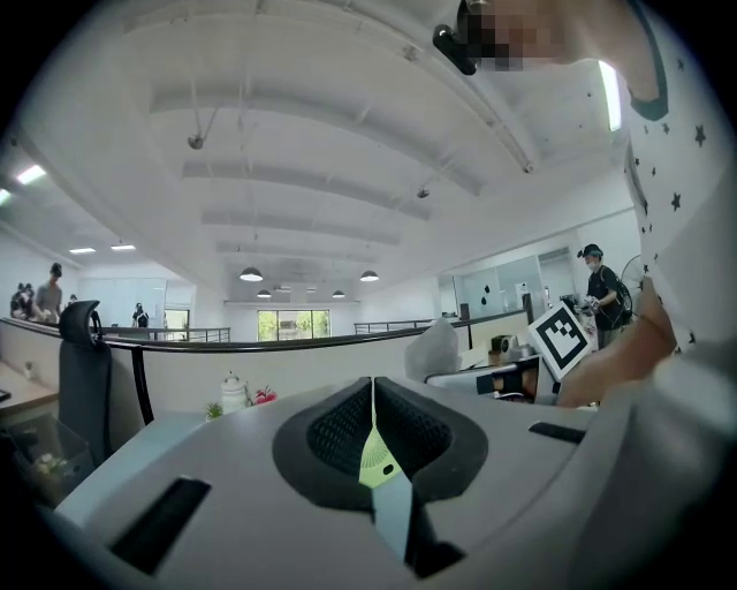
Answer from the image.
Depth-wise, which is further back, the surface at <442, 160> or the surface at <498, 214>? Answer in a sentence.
That would be the surface at <498, 214>.
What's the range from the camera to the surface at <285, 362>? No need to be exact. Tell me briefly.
Roughly 0.6m from the viewpoint.
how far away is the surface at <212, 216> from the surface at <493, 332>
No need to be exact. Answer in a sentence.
That's roughly 5.5m.
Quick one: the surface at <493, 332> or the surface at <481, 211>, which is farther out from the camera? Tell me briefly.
the surface at <481, 211>
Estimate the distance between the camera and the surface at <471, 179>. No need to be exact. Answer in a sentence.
Its depth is about 2.8m.
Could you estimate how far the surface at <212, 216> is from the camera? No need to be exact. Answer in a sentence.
The surface at <212, 216> sits about 3.1m away.
